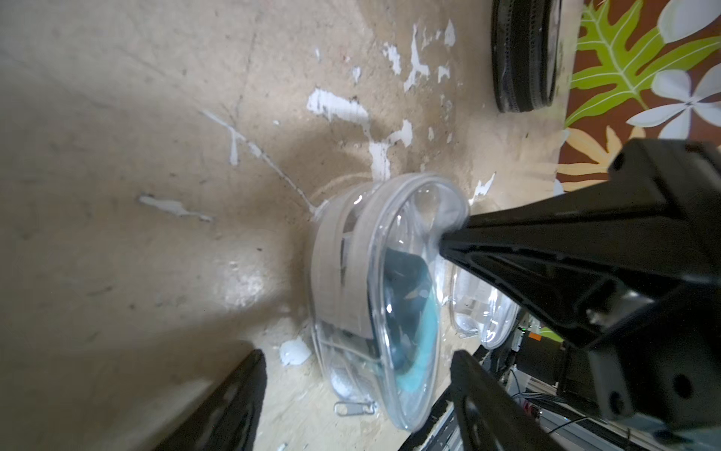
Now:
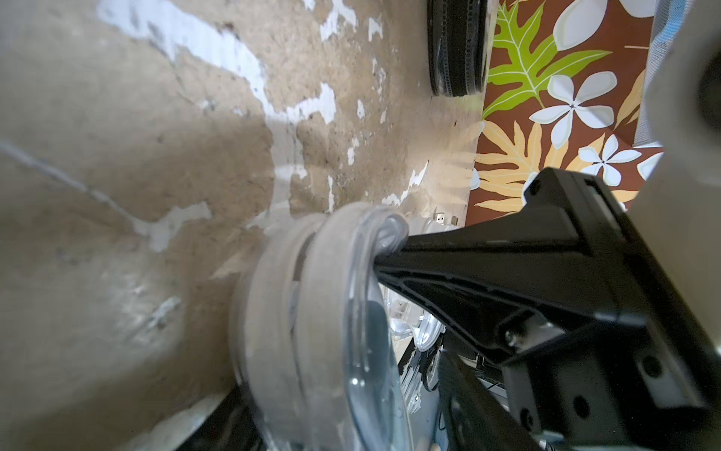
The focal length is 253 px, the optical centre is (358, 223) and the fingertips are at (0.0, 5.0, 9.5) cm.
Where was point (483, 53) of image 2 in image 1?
[549, 68]
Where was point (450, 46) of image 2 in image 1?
[514, 67]
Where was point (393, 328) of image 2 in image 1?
[457, 323]
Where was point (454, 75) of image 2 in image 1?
[519, 93]
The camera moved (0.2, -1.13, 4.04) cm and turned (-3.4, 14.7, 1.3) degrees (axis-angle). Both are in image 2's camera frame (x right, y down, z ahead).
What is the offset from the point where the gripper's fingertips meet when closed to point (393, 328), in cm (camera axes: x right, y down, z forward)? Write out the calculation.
Same point in image 1: (457, 323)
Lens distortion: small
Corrected for the turn = (457, 323) rotated by (3.4, -14.7, -1.3) degrees = (388, 299)
Parallax in y = 299 - 328 = -29 px
Pixels from centre = 299 - 223 = 76 px
Depth = (focal length * move down - pixels from centre * move ahead) / parallax = (253 * (-1.13) - 76 * 4.04) / (-29) = (-285.89 - 307.04) / (-29) = -592.93 / (-29) = 20.4 cm
Right of the camera ≈ 2.8 cm
Down from the camera ≈ 8.0 cm
Offset = (right, down, depth) - fingertips = (2.8, 8.0, 20.4) - (0.0, 5.0, 9.5) = (2.8, 3.0, 10.9) cm
If I closed now, would that point be between the fingertips? no
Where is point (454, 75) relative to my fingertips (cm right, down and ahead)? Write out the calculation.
Same point in image 1: (519, 93)
Lens distortion: small
Corrected for the turn = (519, 93) rotated by (3.4, -14.7, -1.3) degrees = (440, 87)
Parallax in x = 440 - 454 = -14 px
Pixels from centre = 440 - 358 = 82 px
Depth = (focal length * move right - pixels from centre * move ahead) / parallax = (253 * 0.2 - 82 * 4.04) / (-14) = (50.6 - 331.28) / (-14) = -280.68 / (-14) = 20.0 cm
Right of the camera ≈ 7.6 cm
Down from the camera ≈ -10.9 cm
Offset = (right, down, depth) - fingertips = (7.6, -10.9, 20.0) - (0.0, 5.0, 9.5) = (7.6, -15.9, 10.5) cm
If I closed now, would that point be between the fingertips? no
